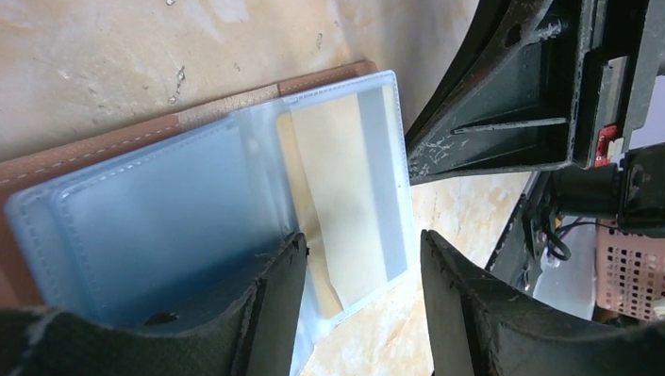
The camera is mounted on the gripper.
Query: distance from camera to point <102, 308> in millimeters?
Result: Roughly 101 mm.
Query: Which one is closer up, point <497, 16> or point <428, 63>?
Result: Point <497, 16>.
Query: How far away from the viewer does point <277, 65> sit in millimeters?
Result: Roughly 143 mm.
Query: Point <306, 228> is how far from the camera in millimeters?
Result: Roughly 153 mm.
